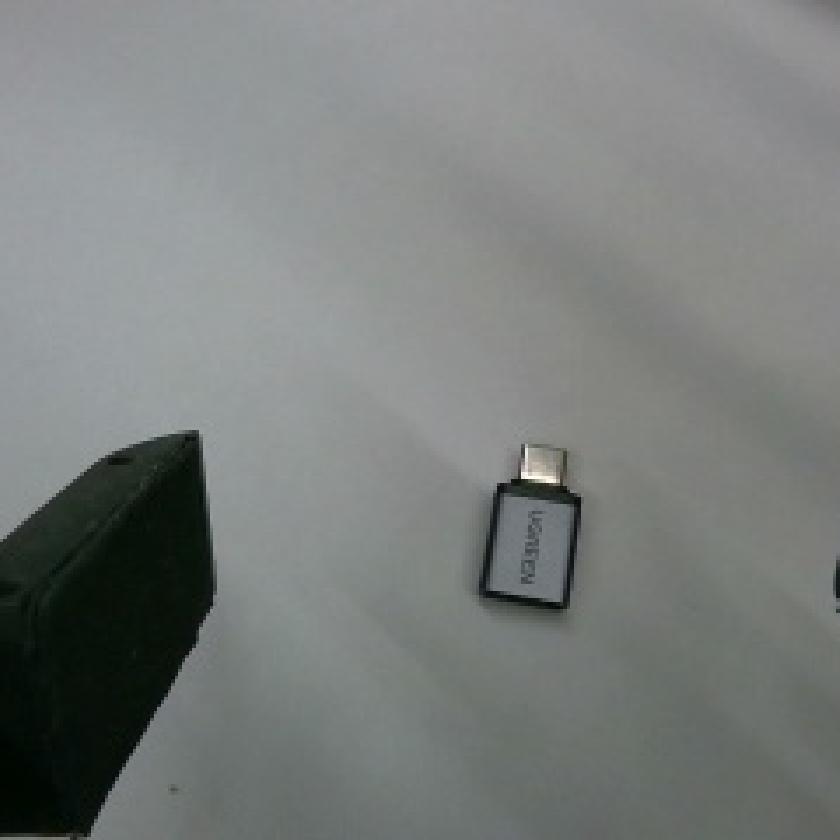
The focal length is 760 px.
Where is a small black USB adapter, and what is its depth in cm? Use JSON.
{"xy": [537, 509], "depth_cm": 12.6}
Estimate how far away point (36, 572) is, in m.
0.06
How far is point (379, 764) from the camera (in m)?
0.11
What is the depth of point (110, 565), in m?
0.07
